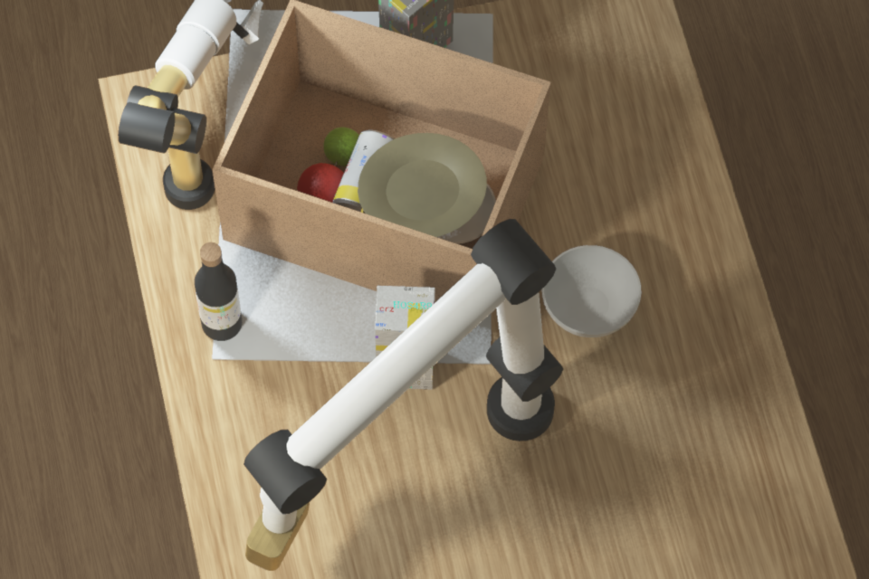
Question: Tell me how wide the plate near (423,183) is. Tell me briefly.
Answer: Probably around 0.18 m.

Question: What's the camera depth reading for the bottle near (217,295)? Answer in a sentence.
Answer: The bottle near (217,295) sits about 3.69 m away.

Question: So how far away from us is the plate near (423,183) in this picture? Answer in a sentence.
Answer: Its depth is about 3.80 m.

Question: Where along the depth axis is the bowl near (592,291), counting from the camera? Tell me briefly.
Answer: About 3.86 m from the camera.

